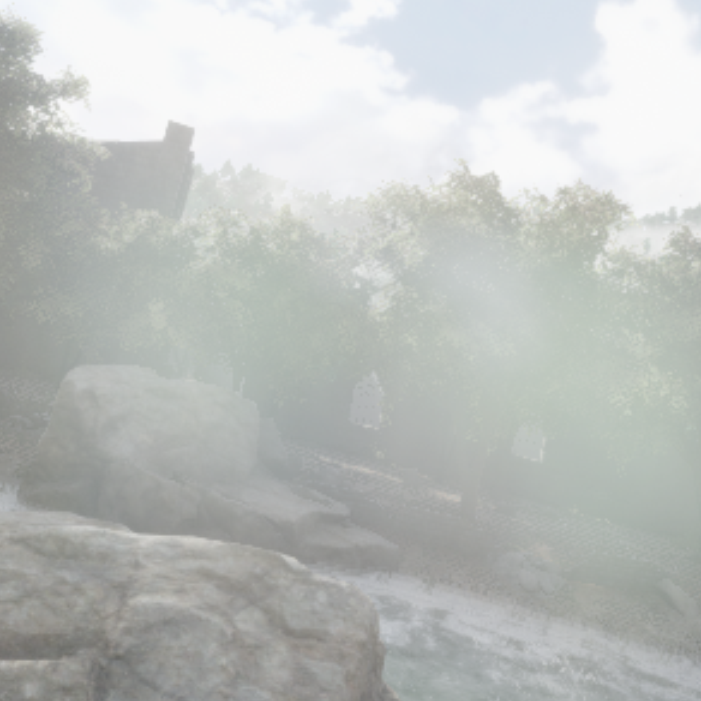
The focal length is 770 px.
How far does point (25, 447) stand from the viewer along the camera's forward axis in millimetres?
23074

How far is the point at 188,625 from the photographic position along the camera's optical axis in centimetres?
1128

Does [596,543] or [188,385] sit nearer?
[188,385]

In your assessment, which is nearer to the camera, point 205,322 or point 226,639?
point 226,639

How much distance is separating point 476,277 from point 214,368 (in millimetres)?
36180

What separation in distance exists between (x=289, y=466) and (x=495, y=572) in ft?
23.7

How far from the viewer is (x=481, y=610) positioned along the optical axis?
21.3 meters

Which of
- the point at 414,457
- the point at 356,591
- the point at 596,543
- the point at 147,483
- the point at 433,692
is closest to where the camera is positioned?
the point at 356,591

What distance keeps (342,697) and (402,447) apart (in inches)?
1118

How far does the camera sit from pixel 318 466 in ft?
98.6

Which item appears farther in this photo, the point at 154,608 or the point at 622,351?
the point at 622,351

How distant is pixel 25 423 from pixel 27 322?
1626 cm

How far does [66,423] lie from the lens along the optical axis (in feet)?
64.2

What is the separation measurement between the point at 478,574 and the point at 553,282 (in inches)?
347

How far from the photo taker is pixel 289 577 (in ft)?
40.4

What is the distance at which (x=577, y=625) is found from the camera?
852 inches

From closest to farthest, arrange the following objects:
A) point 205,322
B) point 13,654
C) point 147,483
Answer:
point 13,654, point 147,483, point 205,322

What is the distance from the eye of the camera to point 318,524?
21877 millimetres

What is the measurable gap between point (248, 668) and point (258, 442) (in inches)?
530

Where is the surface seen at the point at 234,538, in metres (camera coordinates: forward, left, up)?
(19.59, 2.64, -4.26)

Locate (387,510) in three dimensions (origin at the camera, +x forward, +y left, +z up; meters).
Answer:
(25.93, -1.33, -4.89)

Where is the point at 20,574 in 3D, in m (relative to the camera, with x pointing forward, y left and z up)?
(11.47, 4.37, -2.88)

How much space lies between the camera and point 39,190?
86.0 ft
